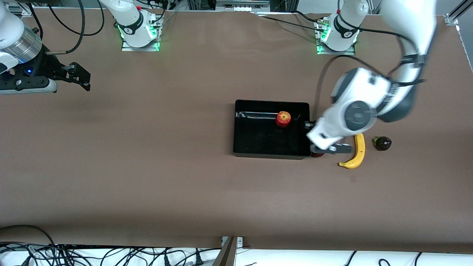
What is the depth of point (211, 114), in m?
1.14
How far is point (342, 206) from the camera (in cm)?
100.9
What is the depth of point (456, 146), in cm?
109.4
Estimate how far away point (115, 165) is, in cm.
106.1
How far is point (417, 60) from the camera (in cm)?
57.3
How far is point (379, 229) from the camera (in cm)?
98.1
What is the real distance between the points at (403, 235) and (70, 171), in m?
1.42
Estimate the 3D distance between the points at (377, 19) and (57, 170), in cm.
176.4
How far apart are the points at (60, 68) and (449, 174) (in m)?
1.48
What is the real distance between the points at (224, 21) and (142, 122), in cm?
69.3
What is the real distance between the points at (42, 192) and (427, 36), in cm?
143.2
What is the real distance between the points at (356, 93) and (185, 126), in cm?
76.5
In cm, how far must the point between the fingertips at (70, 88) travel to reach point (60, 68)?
11.1
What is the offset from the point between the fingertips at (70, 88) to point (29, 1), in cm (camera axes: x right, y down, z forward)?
6.7, -13.0, -21.5
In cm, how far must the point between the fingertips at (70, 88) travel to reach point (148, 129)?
44.8
